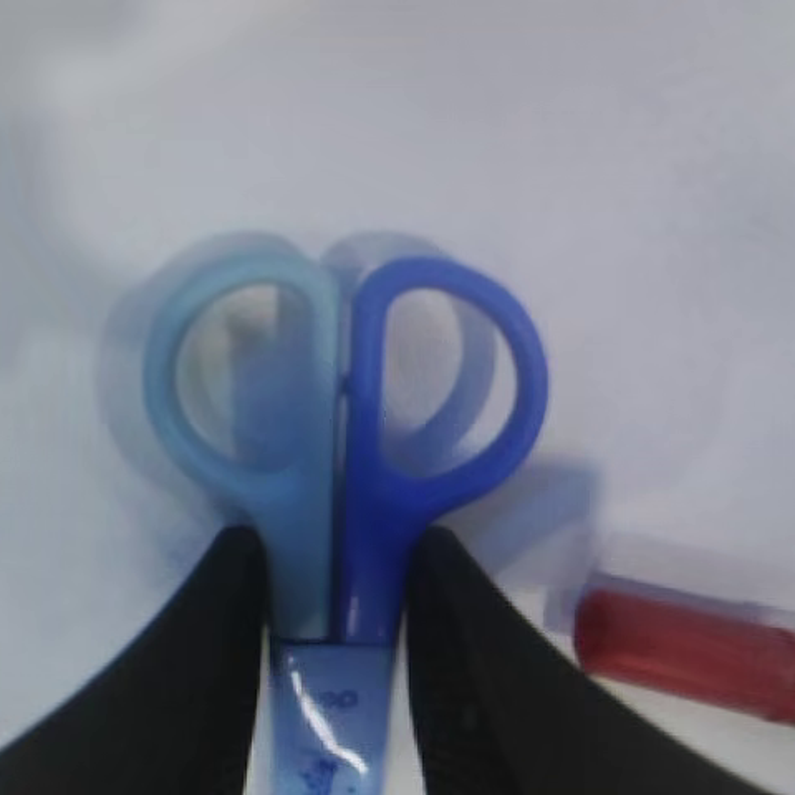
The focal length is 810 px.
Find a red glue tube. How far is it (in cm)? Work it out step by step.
Pixel: (767, 671)
Edge pixels: (706, 701), (725, 616)
Size in pixels = √((725 − 706)² + (701 − 616)²) = 87 px
True size ≈ 1.3 cm
Depth = focal length × true size ÷ size in pixels = 810 × 1.3 ÷ 87 = 12.1 cm
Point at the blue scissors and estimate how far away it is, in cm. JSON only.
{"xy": [337, 555], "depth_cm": 11.6}
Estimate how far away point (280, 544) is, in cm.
11.6
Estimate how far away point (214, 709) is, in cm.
7.9
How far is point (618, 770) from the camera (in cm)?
6.4
